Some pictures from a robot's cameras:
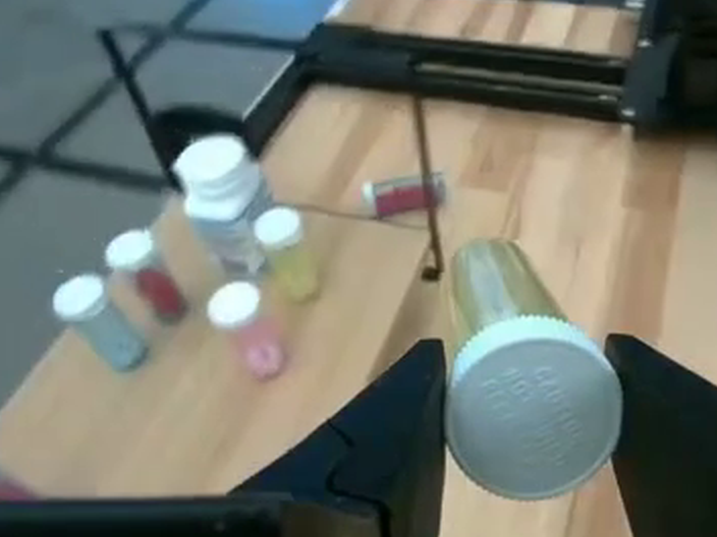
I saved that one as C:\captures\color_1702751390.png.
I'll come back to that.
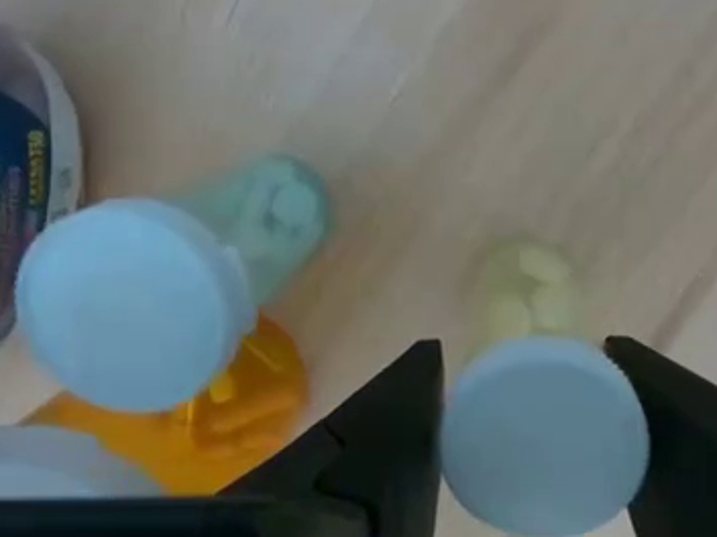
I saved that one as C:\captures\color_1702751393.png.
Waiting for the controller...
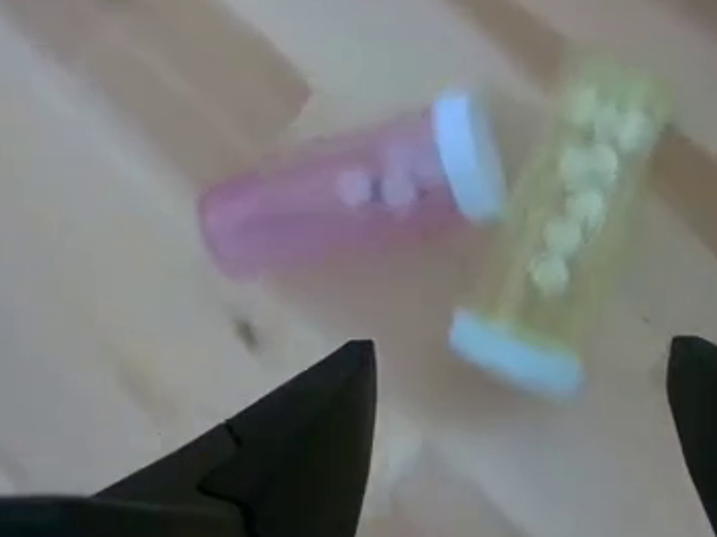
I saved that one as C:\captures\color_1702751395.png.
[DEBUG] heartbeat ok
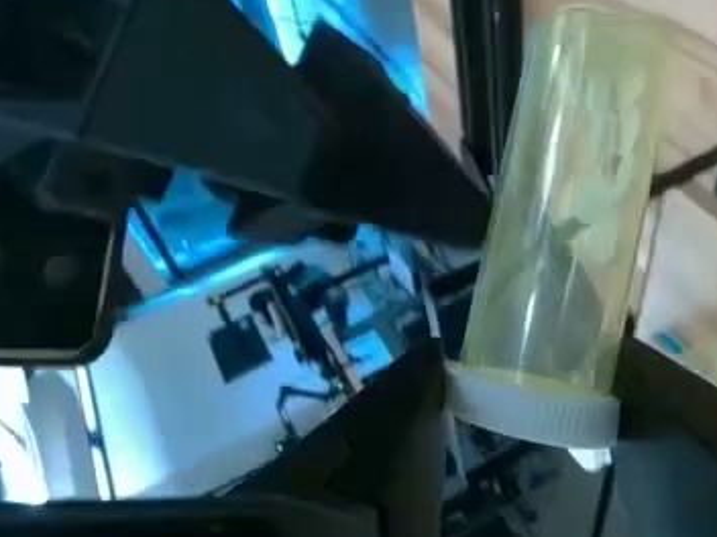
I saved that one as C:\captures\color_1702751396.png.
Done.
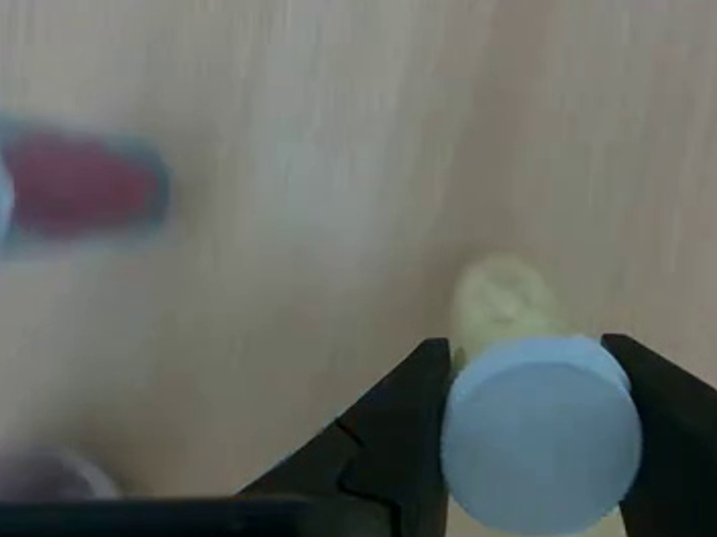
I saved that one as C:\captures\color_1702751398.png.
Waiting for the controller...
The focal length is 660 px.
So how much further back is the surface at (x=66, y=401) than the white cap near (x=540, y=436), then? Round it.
About 7 cm.
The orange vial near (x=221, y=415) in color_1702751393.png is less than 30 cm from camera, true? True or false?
True
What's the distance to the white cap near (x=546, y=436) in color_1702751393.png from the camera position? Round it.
Roughly 8 cm.
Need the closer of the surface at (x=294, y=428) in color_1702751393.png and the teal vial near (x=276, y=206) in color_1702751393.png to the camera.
The teal vial near (x=276, y=206) in color_1702751393.png is nearer the lens.
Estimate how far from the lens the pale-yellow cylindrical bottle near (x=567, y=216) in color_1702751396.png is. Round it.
It's 9 cm away.
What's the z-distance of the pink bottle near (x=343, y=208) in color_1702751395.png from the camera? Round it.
Its depth is about 15 cm.
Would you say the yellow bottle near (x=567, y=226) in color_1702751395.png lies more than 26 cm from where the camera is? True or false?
False
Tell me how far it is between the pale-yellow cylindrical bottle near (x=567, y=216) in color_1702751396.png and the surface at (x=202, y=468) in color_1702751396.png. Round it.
Just about 432 cm.
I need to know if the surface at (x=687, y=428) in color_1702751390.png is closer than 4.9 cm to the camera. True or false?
False
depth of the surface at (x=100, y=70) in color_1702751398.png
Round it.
It's roughly 14 cm from the lens.
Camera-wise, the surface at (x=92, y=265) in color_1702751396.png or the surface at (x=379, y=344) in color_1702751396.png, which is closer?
Closer: the surface at (x=92, y=265) in color_1702751396.png
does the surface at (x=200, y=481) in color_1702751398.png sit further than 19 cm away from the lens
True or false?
False
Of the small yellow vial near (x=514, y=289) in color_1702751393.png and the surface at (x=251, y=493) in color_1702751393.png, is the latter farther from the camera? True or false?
False
